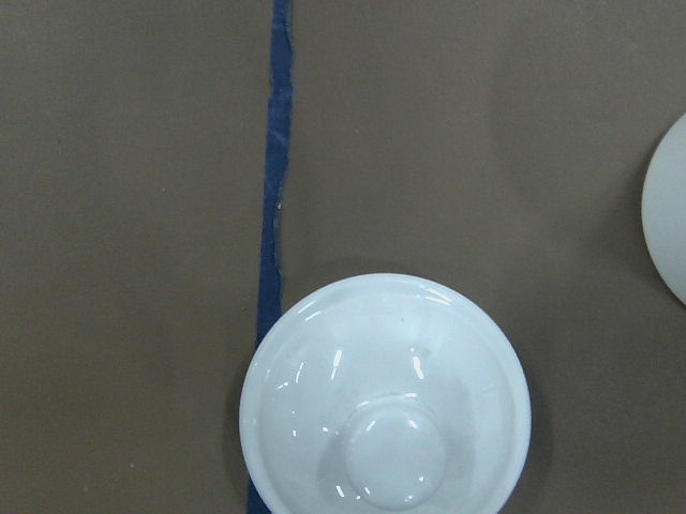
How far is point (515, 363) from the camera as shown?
0.187 meters

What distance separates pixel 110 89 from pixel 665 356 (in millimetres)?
244

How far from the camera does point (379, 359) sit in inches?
7.08

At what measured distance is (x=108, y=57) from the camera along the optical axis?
196 millimetres

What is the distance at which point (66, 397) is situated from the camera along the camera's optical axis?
0.196 meters

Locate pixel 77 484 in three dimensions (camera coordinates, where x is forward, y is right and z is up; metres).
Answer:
(0.196, -0.105, -0.089)

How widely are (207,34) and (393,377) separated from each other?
150 millimetres

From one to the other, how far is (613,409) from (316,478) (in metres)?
0.120

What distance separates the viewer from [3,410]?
19.6 centimetres

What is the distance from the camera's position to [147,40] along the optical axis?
0.196 meters

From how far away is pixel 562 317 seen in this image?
0.647 ft

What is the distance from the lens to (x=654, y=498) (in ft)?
0.649

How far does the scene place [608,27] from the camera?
197mm

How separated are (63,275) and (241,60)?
0.361 ft

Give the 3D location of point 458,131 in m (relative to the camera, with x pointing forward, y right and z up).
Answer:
(0.197, 0.045, 0.051)

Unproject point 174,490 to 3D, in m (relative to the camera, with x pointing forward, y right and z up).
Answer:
(0.197, -0.067, -0.091)

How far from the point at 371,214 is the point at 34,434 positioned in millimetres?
159

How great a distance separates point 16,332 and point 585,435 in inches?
9.01
